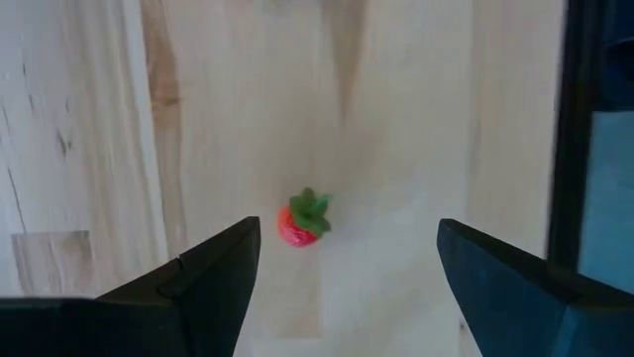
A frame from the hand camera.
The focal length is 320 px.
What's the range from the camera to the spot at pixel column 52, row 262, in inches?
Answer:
7.3 in
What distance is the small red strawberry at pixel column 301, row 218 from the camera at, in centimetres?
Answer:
16.9 cm
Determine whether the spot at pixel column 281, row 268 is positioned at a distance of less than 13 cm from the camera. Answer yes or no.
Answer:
No
